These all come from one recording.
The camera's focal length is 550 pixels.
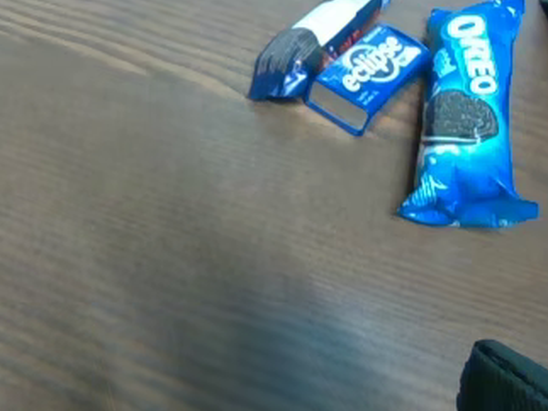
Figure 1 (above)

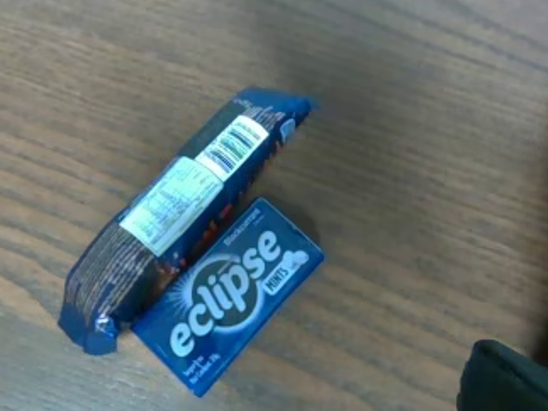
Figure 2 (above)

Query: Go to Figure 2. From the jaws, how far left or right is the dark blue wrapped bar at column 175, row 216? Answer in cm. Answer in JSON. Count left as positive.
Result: {"left_cm": 1.1}
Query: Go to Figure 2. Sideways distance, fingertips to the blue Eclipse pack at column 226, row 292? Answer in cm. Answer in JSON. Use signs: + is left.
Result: {"left_cm": -0.9}
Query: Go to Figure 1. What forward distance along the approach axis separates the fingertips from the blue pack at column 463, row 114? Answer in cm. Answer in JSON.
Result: {"answer_cm": 18.2}
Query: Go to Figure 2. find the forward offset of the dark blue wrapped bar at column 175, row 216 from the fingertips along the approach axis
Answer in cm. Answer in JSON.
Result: {"answer_cm": 12.6}
